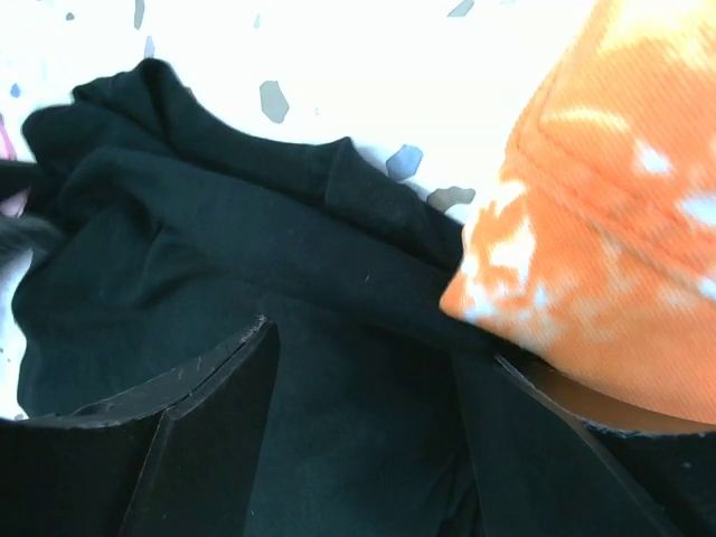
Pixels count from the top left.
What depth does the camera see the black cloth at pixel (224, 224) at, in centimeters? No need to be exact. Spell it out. seventeen centimetres
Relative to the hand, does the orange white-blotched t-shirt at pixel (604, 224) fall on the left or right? right
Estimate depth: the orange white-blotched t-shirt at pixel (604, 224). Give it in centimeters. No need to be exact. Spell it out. eight centimetres
